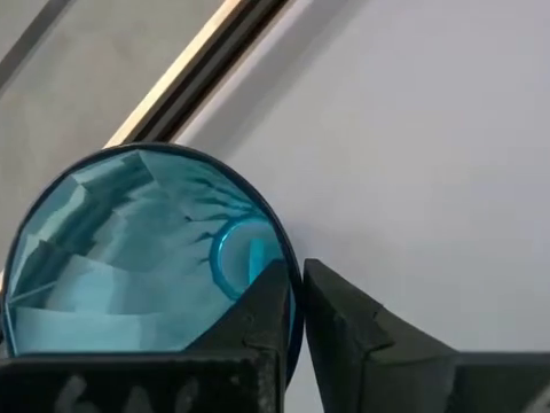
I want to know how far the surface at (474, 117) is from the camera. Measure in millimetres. 229 mm
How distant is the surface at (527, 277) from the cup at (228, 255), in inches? 7.2 in
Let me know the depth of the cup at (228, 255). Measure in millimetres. 150 mm
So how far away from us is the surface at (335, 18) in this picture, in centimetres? 24.9 cm
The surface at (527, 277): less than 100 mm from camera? nope
